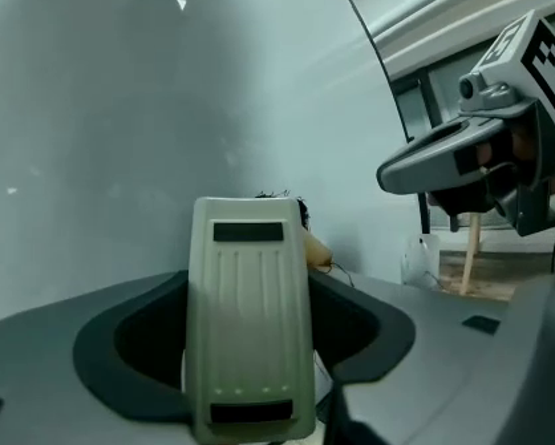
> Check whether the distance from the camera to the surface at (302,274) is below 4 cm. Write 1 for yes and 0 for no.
0
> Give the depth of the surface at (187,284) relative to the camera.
8.0 cm.
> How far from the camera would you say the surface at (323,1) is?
28.7 cm.
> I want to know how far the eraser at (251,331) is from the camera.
7.8 cm.
